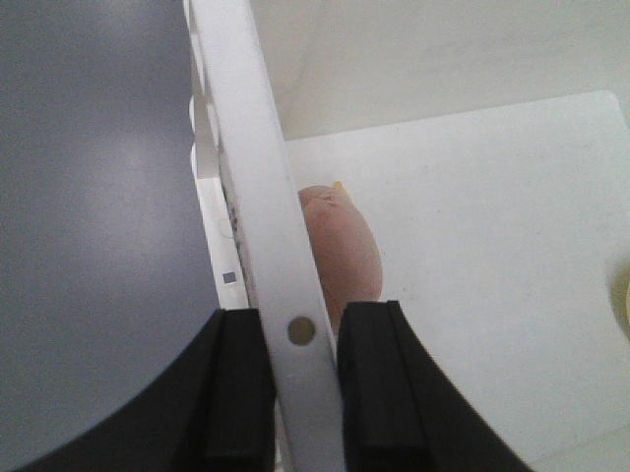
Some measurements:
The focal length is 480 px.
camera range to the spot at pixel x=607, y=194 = 16 inches.
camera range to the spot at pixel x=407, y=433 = 3 inches.
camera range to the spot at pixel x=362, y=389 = 3 inches.
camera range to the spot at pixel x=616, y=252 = 16 inches.
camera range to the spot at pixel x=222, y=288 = 14 inches.
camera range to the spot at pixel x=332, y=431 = 4 inches.
